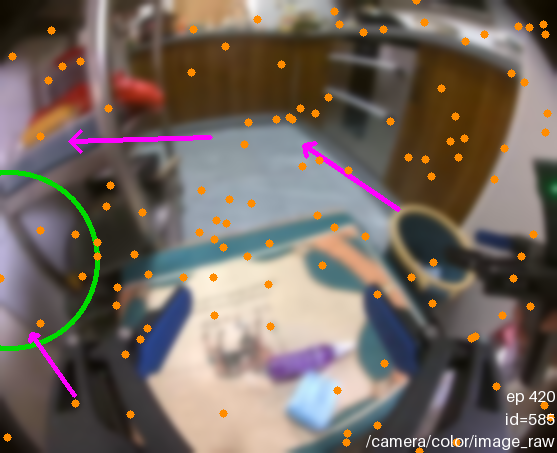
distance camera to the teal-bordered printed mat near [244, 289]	0.35 metres
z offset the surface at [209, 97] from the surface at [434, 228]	0.80 metres
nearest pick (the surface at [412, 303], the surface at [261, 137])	the surface at [412, 303]
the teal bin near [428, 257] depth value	0.52 metres
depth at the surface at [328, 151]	1.23 metres
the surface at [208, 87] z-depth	1.21 metres
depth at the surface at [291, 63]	1.24 metres
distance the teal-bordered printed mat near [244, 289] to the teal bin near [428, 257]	0.53 metres
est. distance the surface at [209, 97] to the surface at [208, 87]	0.08 metres
